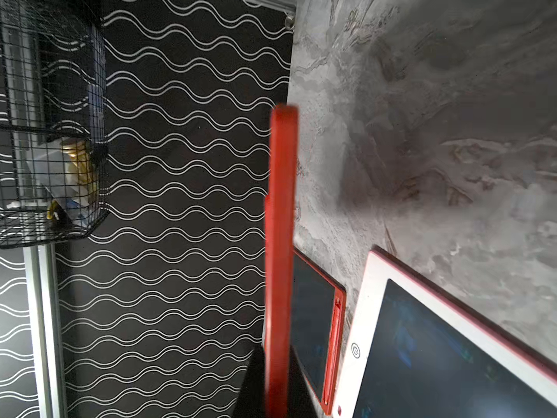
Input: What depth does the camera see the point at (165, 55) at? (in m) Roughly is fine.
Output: about 0.44 metres
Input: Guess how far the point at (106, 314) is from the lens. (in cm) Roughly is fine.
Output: about 49 centimetres
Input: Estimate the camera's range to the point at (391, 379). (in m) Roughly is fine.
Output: about 0.21 metres
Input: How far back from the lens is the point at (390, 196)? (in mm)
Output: about 222 millimetres
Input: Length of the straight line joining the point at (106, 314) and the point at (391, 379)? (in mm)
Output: about 509 millimetres
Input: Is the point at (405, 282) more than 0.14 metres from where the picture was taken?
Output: yes
